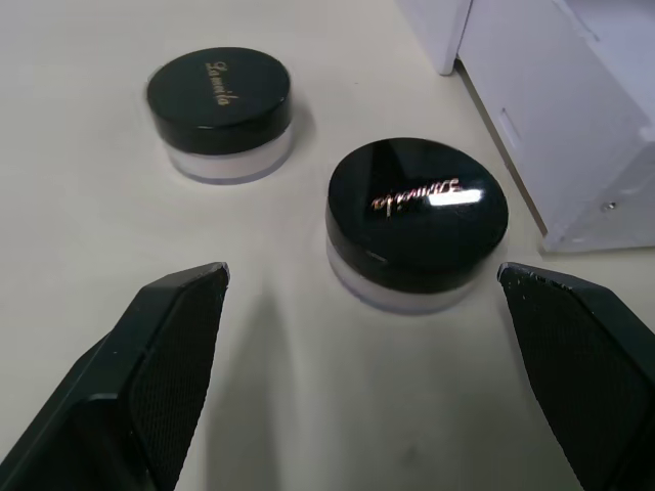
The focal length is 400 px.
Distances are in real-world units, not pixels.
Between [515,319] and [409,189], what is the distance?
4.7cm

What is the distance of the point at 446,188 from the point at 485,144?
6.3 cm

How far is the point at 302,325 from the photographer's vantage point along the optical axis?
0.12 meters

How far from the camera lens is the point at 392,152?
0.13 metres

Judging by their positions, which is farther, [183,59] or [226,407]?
[183,59]

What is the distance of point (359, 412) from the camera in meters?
0.11

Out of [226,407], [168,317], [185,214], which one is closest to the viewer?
[168,317]

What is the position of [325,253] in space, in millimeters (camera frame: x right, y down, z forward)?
(-1, 3, 136)

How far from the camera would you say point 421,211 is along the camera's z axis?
4.53 inches

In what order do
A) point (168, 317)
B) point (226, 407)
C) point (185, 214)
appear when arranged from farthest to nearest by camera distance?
point (185, 214) > point (226, 407) > point (168, 317)

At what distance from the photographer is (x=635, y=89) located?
0.324 ft

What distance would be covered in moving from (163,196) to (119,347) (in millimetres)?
101

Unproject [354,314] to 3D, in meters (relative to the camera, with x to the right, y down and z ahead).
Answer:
(0.008, 0.021, 0.122)

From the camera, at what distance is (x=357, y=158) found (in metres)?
0.13

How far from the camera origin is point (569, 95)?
11.6cm

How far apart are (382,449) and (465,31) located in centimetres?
17.2

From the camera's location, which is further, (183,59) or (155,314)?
(183,59)

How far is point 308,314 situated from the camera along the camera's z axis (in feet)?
0.40

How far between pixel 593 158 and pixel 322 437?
4.09 inches

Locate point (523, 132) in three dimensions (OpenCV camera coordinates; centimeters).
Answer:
(6.9, -4.0, 14.1)

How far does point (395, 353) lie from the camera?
115 millimetres

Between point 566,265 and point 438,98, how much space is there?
0.324 ft

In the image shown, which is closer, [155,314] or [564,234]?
[155,314]
